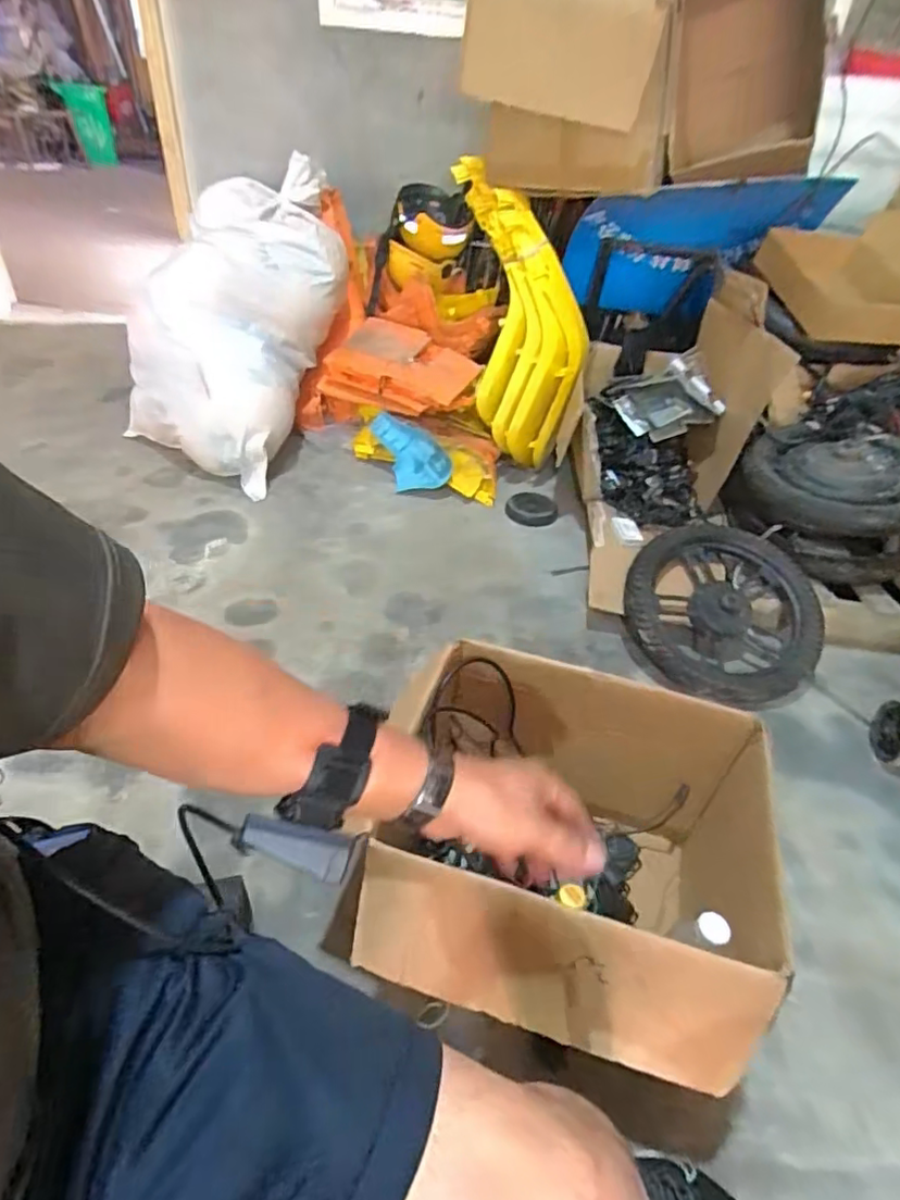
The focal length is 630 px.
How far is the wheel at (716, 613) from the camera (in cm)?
128.3
